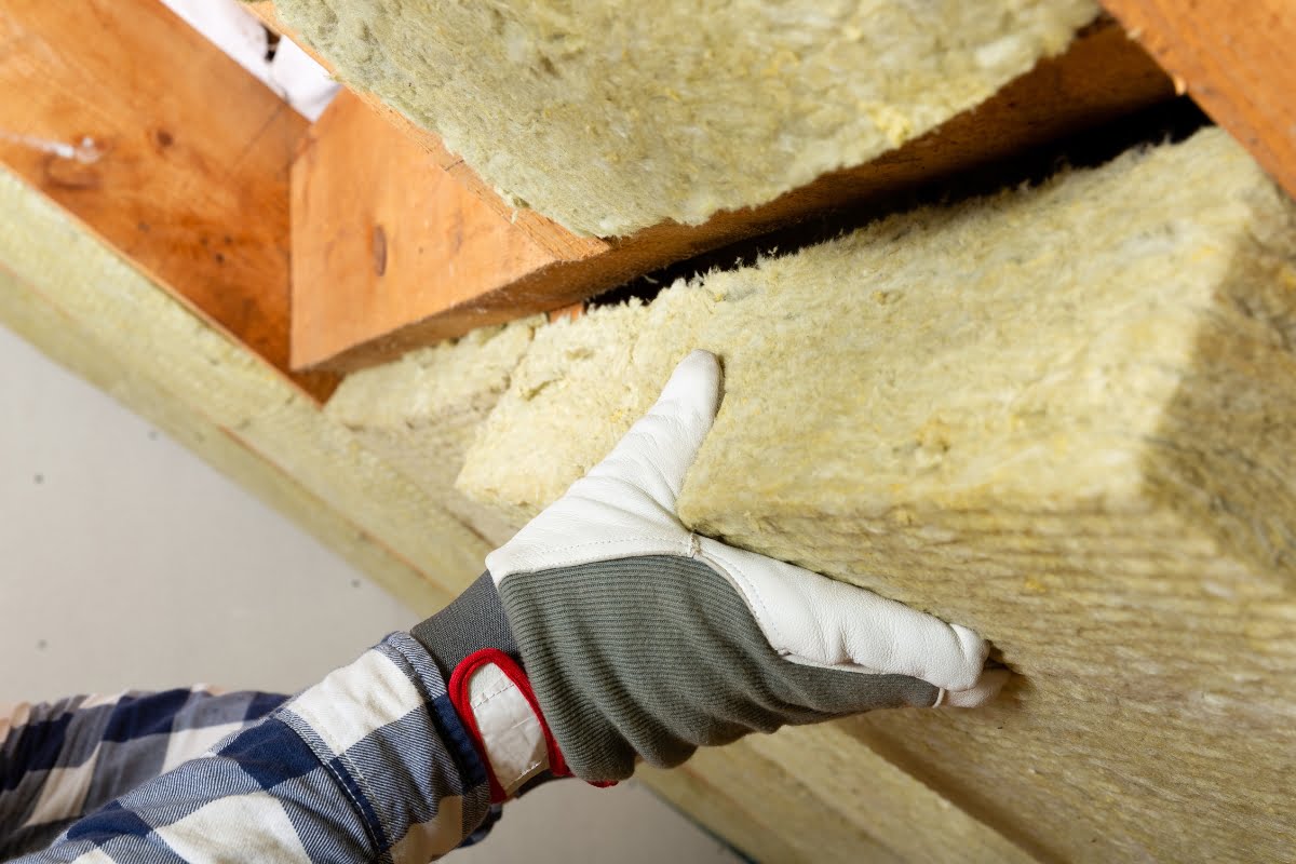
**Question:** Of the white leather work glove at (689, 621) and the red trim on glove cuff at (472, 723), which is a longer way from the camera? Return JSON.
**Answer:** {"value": "red trim on glove cuff"}

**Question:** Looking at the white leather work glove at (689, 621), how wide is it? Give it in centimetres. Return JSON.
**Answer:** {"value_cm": 14.0}

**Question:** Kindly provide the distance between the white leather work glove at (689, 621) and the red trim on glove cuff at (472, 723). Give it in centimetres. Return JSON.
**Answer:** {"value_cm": 13.5}

